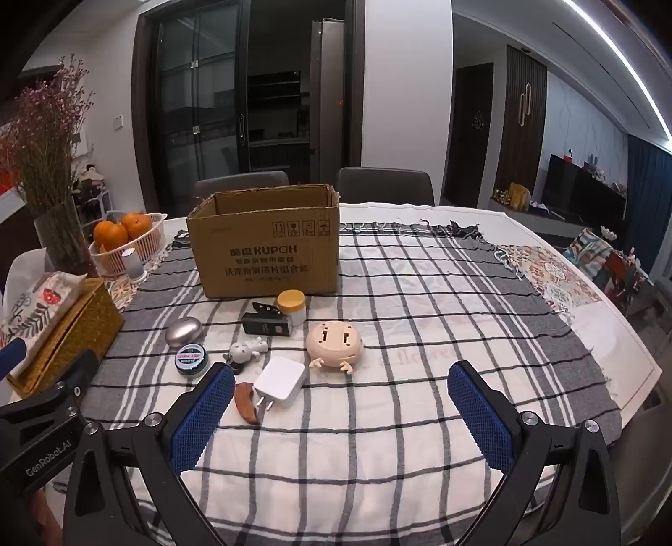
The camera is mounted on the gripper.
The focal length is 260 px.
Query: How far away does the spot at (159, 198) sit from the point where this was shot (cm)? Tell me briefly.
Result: Close to 152.0 centimetres.
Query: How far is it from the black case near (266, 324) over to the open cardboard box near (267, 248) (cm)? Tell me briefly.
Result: Around 11.0 centimetres, point to point.
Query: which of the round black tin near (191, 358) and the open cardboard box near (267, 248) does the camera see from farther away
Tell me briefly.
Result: Farther: the open cardboard box
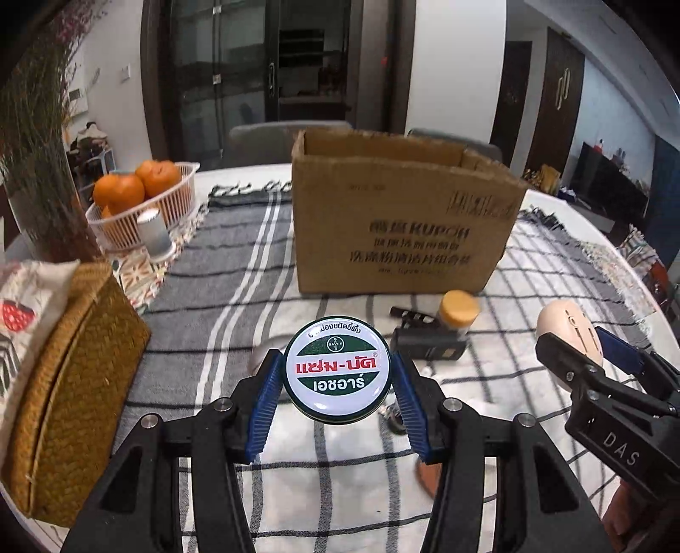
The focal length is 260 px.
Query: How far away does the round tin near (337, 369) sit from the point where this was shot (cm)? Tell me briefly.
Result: Close to 10.5 centimetres.
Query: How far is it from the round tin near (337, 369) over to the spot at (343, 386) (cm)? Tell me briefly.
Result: Around 0.8 centimetres, point to point.
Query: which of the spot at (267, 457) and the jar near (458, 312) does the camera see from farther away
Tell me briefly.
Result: Farther: the jar near (458, 312)
